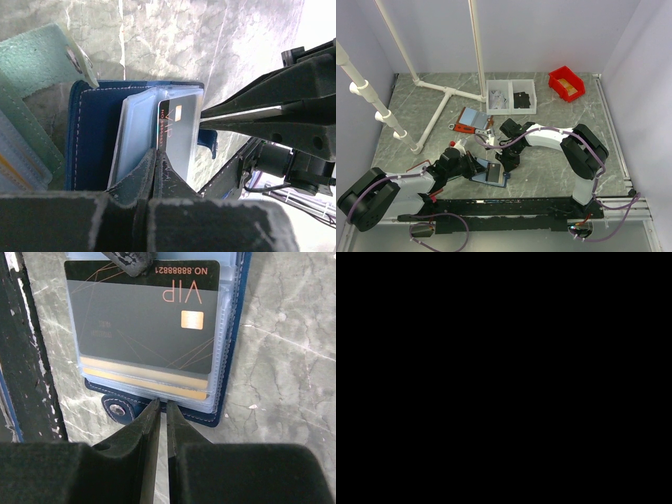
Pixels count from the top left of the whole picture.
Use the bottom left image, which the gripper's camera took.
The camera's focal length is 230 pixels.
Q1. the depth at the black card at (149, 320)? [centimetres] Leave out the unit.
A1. 11.9

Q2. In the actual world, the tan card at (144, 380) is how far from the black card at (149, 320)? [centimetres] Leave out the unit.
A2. 3.8

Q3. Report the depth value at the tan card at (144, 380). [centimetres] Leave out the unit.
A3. 14.0

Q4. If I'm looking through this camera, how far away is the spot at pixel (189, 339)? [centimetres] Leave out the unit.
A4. 11.8

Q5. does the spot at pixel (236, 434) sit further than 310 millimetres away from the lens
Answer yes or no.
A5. No.

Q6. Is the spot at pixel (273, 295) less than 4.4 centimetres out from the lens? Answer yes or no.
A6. No.

